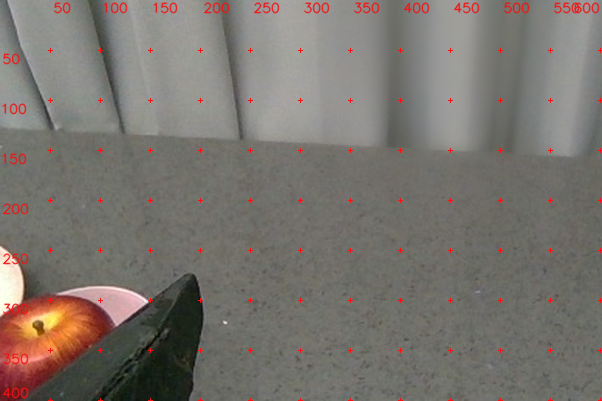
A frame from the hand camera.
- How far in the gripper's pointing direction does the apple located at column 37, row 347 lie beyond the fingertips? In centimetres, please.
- 17.4 cm
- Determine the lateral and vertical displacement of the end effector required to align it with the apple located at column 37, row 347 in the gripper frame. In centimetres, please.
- left by 21.5 cm, then down by 20.7 cm
